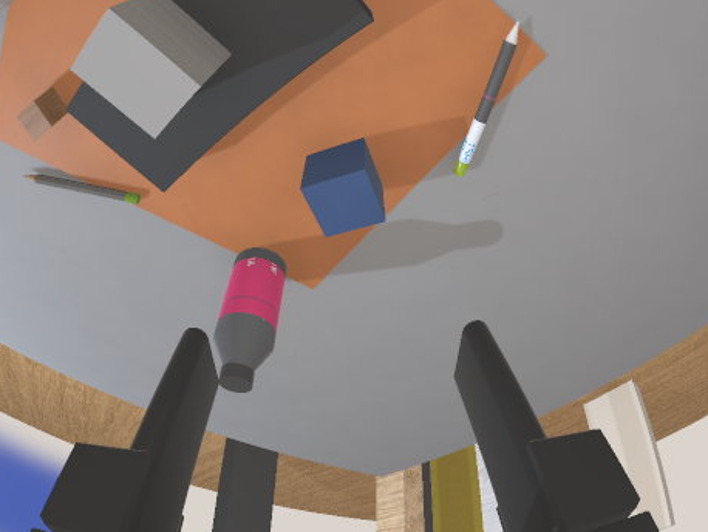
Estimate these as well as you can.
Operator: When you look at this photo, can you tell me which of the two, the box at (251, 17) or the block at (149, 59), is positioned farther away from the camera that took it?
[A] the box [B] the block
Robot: [A] the box
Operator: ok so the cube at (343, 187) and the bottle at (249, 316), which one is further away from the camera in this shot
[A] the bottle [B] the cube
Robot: [A] the bottle
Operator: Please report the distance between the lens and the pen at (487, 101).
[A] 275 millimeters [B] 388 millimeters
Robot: [A] 275 millimeters
